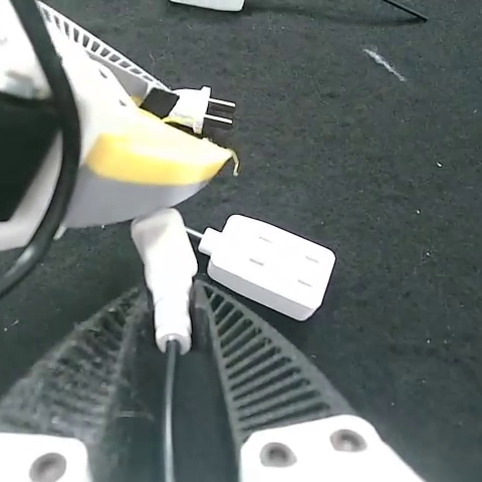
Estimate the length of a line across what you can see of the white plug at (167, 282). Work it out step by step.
Physical size ≈ 1.3 cm
Endpoints: (148, 287), (193, 277)
Size in the image = √((193 − 148)² + (287 − 277)²) = 46 px
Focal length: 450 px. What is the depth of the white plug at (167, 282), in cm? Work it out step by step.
Depth = focal length × physical size ÷ size in the image = 450 × 1.3 ÷ 46 = 12.7 cm
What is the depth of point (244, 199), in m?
0.230
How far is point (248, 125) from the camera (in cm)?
25.4
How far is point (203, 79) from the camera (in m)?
0.266
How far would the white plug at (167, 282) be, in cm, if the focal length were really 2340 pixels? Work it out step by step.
Depth = focal length × physical size ÷ size in the image = 2340 × 1.3 ÷ 46 = 66.1 cm
